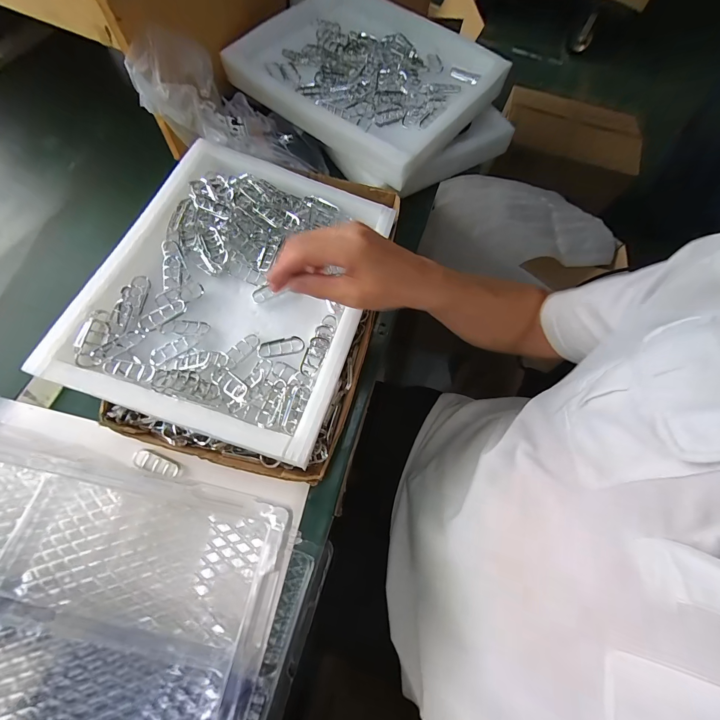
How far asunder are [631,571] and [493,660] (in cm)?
15.5

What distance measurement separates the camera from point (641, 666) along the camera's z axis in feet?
0.671

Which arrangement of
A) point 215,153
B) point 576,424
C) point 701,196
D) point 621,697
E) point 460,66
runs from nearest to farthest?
point 621,697 < point 576,424 < point 215,153 < point 460,66 < point 701,196

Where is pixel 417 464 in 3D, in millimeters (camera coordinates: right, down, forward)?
(86, 157, 493)

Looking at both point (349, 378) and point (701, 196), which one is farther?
point (701, 196)

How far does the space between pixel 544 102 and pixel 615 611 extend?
166.7 cm

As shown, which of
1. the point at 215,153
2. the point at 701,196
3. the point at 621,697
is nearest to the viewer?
the point at 621,697

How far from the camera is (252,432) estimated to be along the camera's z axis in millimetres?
316

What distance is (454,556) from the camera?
353mm

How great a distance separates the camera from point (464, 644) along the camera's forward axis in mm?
318

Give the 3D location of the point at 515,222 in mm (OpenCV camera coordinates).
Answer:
(451, -400, 951)

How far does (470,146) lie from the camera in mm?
527

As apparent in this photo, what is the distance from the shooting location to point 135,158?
2.275 feet

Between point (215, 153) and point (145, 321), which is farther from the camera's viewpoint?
point (215, 153)

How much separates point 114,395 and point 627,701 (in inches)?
17.81

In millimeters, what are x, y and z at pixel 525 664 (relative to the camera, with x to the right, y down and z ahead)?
(136, 249, 268)

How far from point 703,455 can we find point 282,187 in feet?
1.618

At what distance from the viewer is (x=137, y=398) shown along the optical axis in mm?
315

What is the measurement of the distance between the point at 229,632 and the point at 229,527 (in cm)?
7.8

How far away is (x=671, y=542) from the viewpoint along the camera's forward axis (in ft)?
0.677

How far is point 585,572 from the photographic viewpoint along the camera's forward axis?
0.250 m

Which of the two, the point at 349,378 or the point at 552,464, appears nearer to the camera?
the point at 552,464

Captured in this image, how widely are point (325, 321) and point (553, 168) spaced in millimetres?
1268
